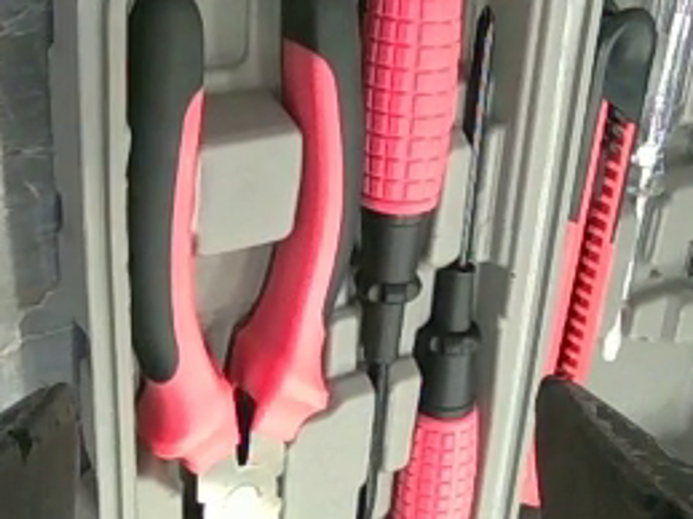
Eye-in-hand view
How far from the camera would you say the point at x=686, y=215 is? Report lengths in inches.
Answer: 12.7 inches.
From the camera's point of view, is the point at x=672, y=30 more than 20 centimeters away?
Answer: Yes.
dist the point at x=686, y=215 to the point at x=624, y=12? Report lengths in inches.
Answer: 3.2 inches.
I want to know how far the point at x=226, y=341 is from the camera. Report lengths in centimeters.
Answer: 24.3 centimeters.
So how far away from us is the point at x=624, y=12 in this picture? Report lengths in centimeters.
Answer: 26.8 centimeters.
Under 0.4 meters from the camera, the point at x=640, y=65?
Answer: Yes.
